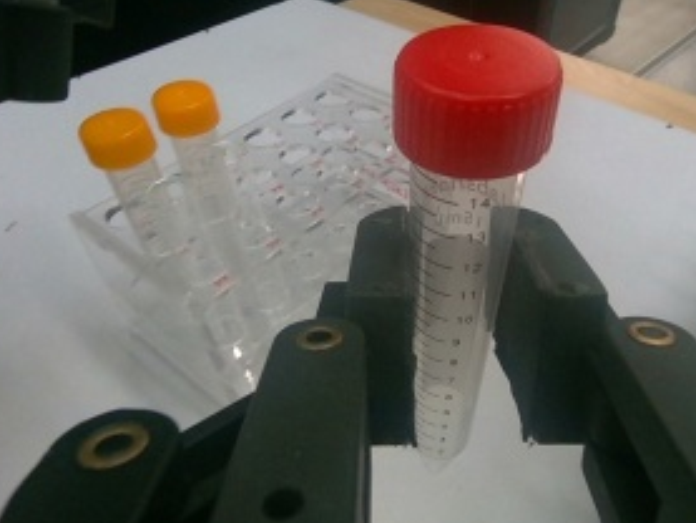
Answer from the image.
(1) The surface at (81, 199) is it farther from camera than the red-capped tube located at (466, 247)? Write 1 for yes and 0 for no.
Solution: 1
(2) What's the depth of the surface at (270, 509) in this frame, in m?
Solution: I'd say 0.049 metres.
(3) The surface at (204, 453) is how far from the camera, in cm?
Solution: 6.8 centimetres, roughly.
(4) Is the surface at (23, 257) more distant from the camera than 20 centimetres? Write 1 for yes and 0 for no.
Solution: 1
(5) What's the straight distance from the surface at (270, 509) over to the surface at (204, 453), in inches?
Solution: roughly 0.8 inches
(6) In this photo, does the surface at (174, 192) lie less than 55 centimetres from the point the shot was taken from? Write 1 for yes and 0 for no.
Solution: 1
